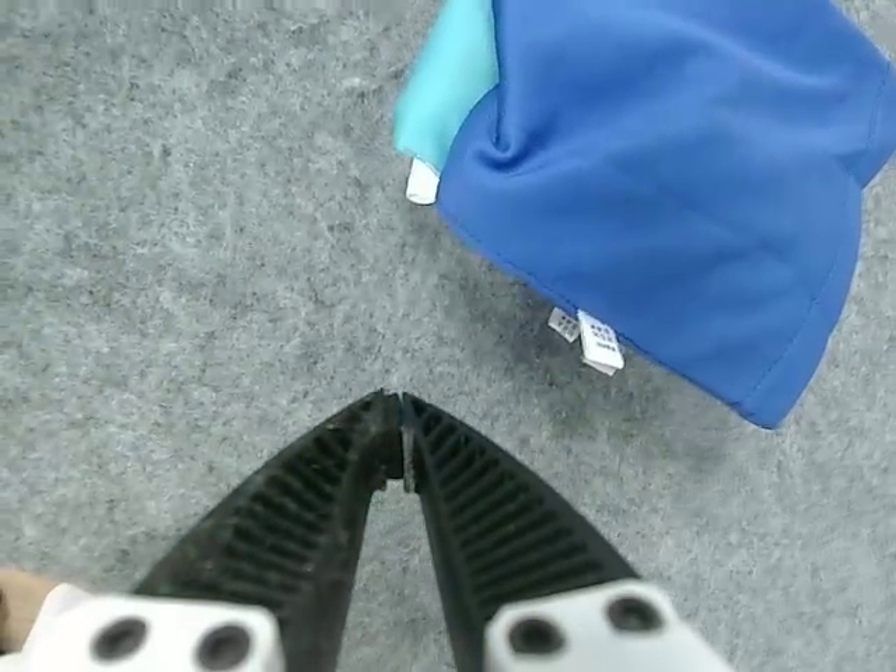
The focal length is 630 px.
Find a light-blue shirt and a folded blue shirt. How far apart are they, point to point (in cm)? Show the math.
Light-blue shirt: pixel (457, 77), depth ≈ 20.2 cm
Folded blue shirt: pixel (671, 168), depth ≈ 20.1 cm
Difference across the image ≈ 7.3 cm
Depth difference = 20.2 - 20.1 = 0.1 cm
Straight-line distance = √(difference across the image² + depth difference²) = √(7.3² + 0.1²) = 7.3 cm
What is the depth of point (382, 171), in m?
0.240
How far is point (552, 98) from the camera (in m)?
0.193
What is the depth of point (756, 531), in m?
0.322
